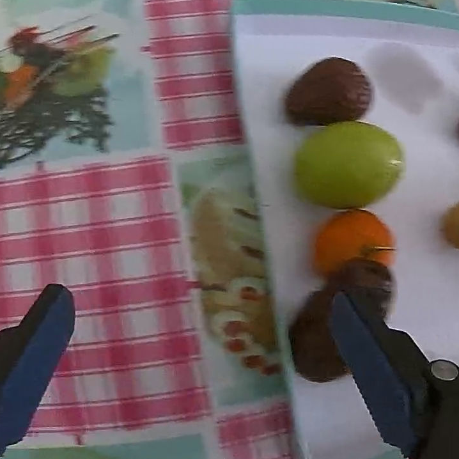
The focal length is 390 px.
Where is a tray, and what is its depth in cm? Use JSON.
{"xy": [432, 64], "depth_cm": 21.9}
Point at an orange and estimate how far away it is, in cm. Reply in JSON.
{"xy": [350, 234], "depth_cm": 15.2}
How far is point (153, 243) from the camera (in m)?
0.173
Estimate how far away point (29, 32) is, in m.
0.200
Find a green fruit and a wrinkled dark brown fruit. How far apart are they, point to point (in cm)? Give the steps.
Green fruit: at (350, 162), depth ≈ 15.6 cm
Wrinkled dark brown fruit: at (332, 90), depth ≈ 17.3 cm
Gap across the image ≈ 3.5 cm
Depth gap = 17.3 - 15.6 = 1.7 cm
Total distance = √(gap across the image² + depth gap²) = √(3.5² + 1.7²) = 3.9 cm
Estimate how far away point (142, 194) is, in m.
0.180
